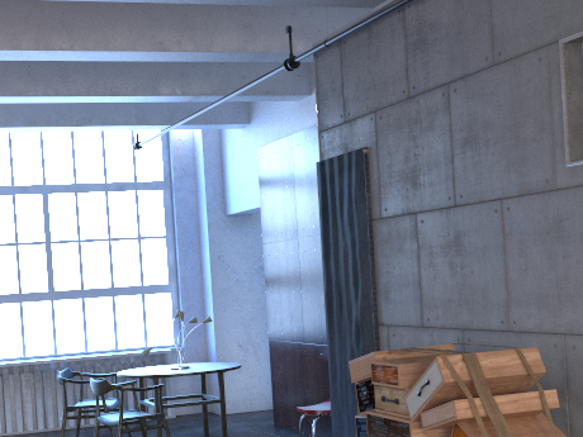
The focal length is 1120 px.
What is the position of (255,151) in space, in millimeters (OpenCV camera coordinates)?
(-415, -763, 12948)

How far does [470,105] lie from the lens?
243 inches

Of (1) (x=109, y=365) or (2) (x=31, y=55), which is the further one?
(1) (x=109, y=365)

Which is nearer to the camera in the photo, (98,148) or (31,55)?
(31,55)

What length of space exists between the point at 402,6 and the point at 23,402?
826cm

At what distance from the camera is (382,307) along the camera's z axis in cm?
735

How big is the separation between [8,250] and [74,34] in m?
5.84

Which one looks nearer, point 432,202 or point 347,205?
point 432,202

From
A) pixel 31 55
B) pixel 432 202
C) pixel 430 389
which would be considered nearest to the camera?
pixel 430 389

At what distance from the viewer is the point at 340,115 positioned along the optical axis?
7.89 meters

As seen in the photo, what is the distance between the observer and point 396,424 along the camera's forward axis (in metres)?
5.37

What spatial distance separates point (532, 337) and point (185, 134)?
933cm

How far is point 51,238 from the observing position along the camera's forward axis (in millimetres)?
13894

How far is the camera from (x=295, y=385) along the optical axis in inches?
469

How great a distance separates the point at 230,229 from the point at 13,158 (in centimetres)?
279

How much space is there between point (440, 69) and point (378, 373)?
1918 millimetres

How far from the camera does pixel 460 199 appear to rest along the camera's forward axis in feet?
20.7

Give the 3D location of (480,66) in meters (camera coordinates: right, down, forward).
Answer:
(1.01, -0.81, 6.06)

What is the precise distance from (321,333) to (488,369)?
6.21 metres

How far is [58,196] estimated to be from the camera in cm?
1397

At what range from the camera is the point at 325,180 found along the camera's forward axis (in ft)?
26.6

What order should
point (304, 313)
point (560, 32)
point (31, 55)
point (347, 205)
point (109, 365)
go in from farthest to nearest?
point (109, 365) > point (304, 313) > point (31, 55) > point (347, 205) > point (560, 32)

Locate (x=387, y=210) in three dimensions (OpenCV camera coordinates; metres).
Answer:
(0.61, -0.05, 7.22)
